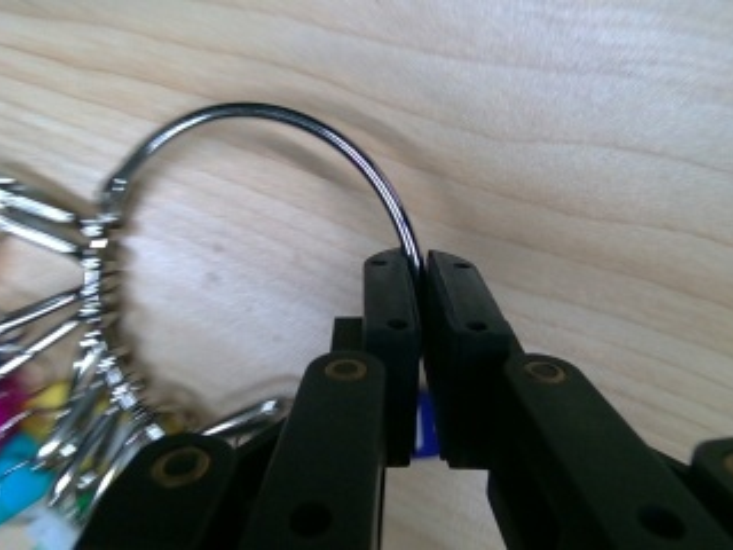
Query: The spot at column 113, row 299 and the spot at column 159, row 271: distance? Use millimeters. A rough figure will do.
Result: About 14 millimeters
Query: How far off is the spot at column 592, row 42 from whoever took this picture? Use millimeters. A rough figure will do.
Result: About 110 millimeters
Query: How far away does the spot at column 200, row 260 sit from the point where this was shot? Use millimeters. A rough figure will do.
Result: About 127 millimeters
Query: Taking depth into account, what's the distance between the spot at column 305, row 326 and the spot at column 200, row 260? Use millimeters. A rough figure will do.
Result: About 31 millimeters
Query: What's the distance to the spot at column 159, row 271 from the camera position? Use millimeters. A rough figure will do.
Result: About 128 millimeters
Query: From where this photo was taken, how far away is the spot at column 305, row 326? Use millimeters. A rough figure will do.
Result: About 128 millimeters
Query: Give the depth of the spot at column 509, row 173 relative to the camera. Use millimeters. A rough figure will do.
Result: About 117 millimeters
